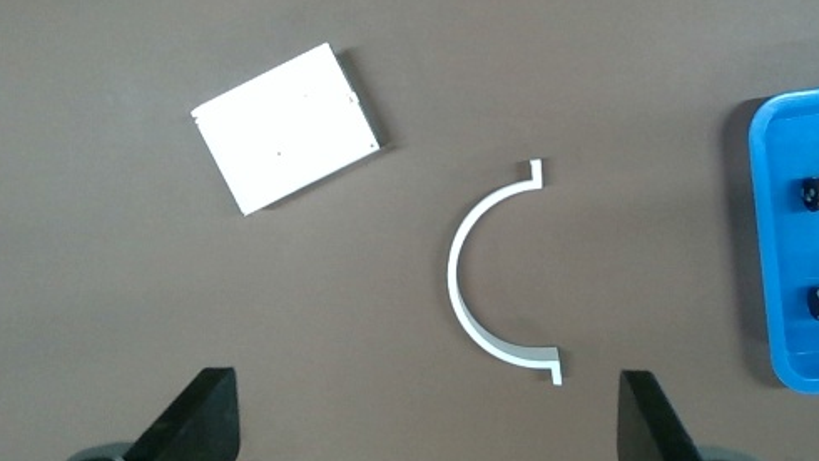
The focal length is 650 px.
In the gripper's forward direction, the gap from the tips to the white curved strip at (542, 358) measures 39.6 cm.
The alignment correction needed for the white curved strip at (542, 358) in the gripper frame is 7.5 cm to the right and 14.8 cm down.
